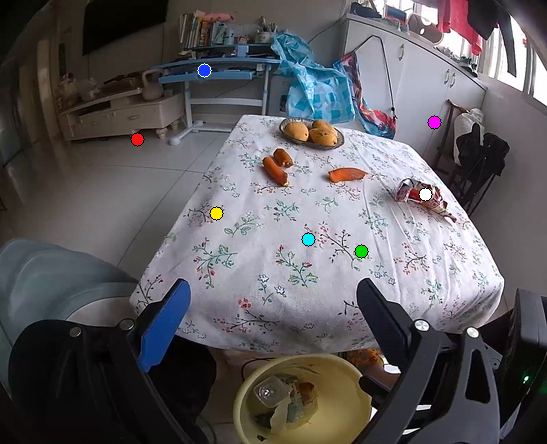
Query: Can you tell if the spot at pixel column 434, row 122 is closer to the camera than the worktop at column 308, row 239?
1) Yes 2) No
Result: 2)
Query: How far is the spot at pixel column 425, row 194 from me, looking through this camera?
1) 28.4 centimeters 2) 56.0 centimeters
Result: 1)
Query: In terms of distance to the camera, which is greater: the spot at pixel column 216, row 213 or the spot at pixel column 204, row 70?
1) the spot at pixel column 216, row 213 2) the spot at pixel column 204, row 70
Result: 2)
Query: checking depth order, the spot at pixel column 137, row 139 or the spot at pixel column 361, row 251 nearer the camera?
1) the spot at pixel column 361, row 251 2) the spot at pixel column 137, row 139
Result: 1)
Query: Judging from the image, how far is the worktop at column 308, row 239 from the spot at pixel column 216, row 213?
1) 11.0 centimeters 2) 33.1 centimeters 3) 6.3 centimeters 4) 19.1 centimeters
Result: 1)
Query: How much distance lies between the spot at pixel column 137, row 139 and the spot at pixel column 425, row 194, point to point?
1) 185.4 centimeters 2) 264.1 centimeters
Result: 1)
